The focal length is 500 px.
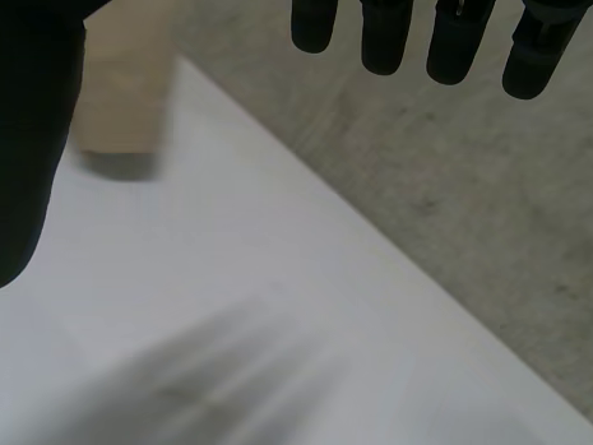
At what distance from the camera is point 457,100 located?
0.68 m

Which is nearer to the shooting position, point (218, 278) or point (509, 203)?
point (218, 278)

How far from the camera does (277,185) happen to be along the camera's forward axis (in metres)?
0.62

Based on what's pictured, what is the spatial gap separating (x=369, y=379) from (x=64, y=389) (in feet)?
0.79

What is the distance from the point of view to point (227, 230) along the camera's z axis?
449mm

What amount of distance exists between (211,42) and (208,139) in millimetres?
298

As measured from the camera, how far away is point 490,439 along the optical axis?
17.19 inches

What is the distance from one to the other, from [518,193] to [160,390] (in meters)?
0.55

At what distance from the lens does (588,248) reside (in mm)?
630

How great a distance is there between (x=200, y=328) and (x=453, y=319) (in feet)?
1.35

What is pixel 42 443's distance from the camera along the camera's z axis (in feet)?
0.67

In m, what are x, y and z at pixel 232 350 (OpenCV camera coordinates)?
(-0.042, 0.083, 0.323)

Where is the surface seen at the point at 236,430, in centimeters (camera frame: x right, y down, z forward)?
(-3.3, 11.5, 27.1)

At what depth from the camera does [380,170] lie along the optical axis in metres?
0.73

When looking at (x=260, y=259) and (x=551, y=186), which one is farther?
(x=551, y=186)

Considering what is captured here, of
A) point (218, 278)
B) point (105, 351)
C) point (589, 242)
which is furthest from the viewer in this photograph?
point (589, 242)

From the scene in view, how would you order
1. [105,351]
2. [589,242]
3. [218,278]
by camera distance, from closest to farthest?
[105,351]
[218,278]
[589,242]

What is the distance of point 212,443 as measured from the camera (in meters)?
0.26

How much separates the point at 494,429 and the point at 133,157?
16.31 inches

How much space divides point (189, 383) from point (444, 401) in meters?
0.26

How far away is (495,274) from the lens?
68.1 centimetres

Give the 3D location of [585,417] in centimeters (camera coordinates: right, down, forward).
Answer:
(38.3, 25.8, 64.9)

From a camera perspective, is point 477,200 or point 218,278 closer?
point 218,278
